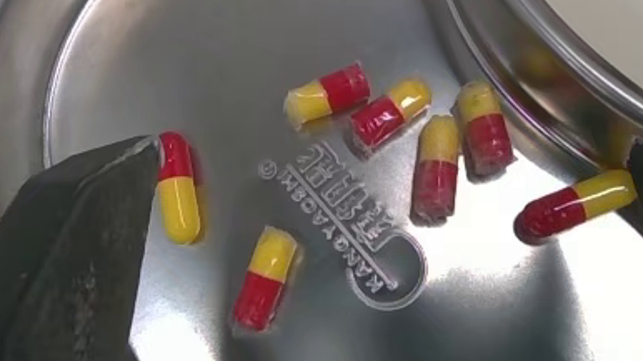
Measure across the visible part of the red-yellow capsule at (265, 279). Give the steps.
Actual span ≈ 1.9 cm
Endpoints: (248, 328), (282, 231)
Span in pixels = √((282 − 248)² + (328 − 231)²) = 103 px
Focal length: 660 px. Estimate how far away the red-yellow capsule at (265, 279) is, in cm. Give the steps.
Depth = focal length × actual span ÷ span in pixels = 660 × 1.9 ÷ 103 = 12.2 cm
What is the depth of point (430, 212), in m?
0.132
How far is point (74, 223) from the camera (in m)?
0.069
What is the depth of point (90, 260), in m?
0.072
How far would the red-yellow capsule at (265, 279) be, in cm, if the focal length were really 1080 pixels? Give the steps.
Depth = focal length × actual span ÷ span in pixels = 1080 × 1.9 ÷ 103 = 19.9 cm
